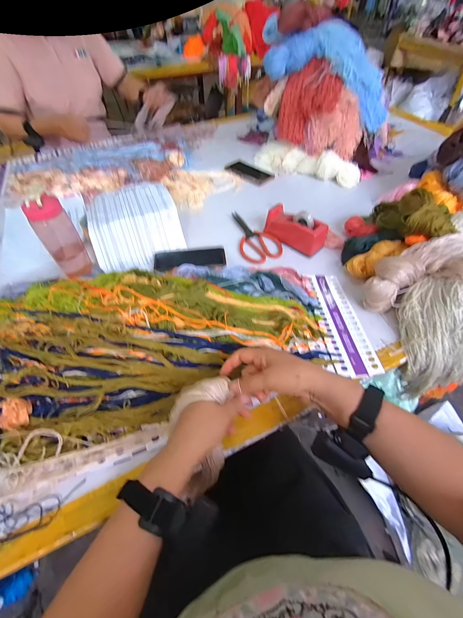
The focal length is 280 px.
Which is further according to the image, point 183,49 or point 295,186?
point 183,49

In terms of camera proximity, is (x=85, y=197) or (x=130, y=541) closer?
(x=130, y=541)

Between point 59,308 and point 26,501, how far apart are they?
0.935ft

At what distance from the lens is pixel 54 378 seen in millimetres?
434

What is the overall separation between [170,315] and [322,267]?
15.02 inches

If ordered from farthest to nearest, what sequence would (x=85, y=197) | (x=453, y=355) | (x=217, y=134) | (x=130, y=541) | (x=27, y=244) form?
(x=217, y=134)
(x=85, y=197)
(x=27, y=244)
(x=453, y=355)
(x=130, y=541)

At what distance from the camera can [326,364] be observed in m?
0.493

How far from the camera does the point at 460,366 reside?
0.499 meters

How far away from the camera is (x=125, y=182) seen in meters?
0.873

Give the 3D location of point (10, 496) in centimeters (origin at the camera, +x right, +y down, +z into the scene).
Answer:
(-29.9, 25.4, 37.9)

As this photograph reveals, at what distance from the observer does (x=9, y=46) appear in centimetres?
91.6

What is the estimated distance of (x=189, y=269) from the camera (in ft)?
1.941

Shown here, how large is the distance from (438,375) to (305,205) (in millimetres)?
585

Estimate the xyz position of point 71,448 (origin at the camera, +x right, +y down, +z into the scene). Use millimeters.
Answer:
(-233, 202, 407)

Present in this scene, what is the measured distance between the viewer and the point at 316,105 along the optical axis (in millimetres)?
852

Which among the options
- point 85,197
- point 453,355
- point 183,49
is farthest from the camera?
point 183,49

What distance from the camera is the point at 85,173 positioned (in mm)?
886

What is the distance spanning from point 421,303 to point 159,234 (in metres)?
0.578

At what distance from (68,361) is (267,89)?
1078 millimetres

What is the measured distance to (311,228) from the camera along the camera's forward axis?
2.152ft

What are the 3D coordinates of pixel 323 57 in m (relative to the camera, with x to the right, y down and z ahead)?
(0.273, -0.744, 0.830)

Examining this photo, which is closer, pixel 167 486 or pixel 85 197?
pixel 167 486

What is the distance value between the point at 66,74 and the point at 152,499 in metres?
1.373
